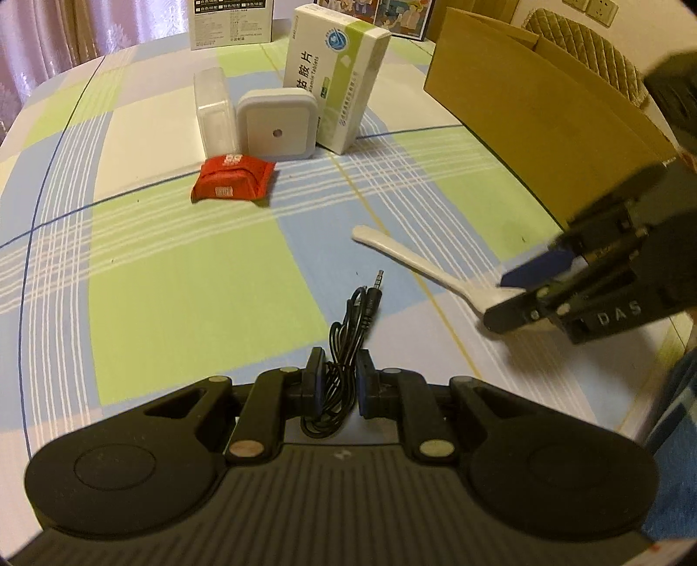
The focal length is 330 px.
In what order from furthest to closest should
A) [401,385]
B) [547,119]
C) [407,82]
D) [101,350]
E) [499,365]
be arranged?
[407,82] > [547,119] > [499,365] > [101,350] > [401,385]

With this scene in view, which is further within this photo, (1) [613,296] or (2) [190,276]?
(2) [190,276]

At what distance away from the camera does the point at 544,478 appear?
4.4 cm

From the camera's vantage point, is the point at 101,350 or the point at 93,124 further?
the point at 93,124

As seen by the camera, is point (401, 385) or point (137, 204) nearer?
point (401, 385)

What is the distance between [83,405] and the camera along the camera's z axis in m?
0.130

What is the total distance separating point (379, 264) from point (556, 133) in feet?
0.691

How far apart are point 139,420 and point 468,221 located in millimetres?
256

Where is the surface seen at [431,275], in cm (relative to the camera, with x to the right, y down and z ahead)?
(5.8, -0.1, 21.2)

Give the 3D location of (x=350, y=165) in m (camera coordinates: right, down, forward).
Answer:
(0.005, -0.095, 0.264)

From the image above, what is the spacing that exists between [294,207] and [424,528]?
8.56 inches

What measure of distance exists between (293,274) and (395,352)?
7.8 centimetres

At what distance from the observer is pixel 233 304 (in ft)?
0.600

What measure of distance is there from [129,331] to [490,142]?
374mm

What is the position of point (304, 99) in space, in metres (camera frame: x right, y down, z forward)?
(-0.030, -0.131, 0.212)

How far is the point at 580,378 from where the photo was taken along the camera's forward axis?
18.8 cm

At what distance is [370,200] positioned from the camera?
0.245 meters

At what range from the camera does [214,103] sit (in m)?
0.203

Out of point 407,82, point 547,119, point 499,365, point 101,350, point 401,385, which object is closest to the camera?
point 401,385

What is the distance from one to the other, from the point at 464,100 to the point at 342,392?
0.339 m

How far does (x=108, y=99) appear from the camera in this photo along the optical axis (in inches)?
11.20

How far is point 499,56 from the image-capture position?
0.241 meters

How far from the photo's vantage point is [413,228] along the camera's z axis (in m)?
0.237
